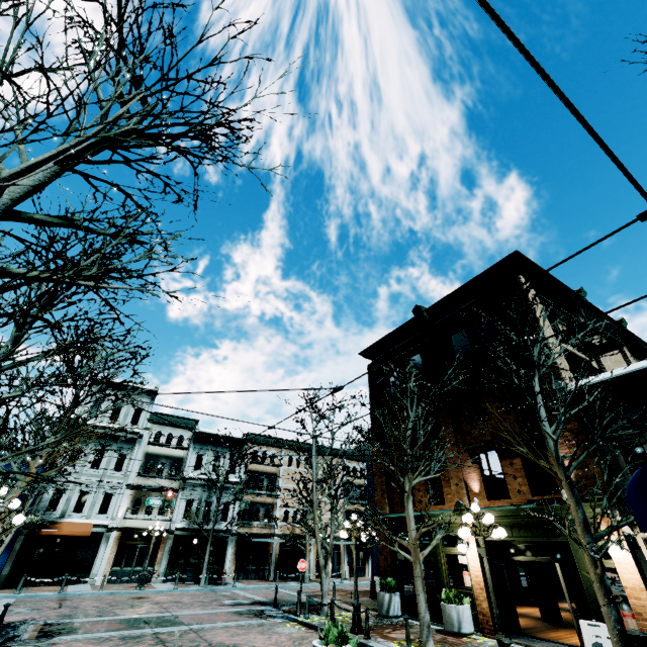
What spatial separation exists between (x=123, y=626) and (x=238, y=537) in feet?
57.8

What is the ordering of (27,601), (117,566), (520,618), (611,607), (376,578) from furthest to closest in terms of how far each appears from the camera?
(376,578)
(117,566)
(27,601)
(520,618)
(611,607)

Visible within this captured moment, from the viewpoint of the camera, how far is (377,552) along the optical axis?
1384 inches

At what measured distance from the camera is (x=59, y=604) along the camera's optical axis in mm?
16234

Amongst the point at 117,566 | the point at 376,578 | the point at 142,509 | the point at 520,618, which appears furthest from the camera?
the point at 376,578

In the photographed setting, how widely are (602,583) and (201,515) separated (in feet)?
93.0

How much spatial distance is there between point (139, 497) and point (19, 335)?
24.6 meters

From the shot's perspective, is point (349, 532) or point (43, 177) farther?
point (349, 532)

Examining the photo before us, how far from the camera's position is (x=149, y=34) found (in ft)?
16.4

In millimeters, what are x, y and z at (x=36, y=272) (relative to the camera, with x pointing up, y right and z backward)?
(531, -2980, -3363)

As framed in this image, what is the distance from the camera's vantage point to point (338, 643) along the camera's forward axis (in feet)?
26.8

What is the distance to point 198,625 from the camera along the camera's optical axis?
1278 cm

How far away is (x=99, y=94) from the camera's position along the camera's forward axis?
15.0ft

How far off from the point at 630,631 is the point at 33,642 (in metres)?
17.2

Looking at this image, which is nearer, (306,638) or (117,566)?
(306,638)

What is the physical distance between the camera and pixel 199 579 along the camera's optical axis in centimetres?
2494

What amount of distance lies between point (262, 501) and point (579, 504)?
2880cm

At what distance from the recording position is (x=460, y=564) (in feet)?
59.6

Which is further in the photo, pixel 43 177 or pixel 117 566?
pixel 117 566

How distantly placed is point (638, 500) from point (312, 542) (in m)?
28.0

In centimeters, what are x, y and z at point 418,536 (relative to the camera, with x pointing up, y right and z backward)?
(-741, 329, -1127)

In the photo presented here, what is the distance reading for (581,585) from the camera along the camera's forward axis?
1056 cm

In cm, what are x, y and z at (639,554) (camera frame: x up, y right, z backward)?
(-662, 906, -927)
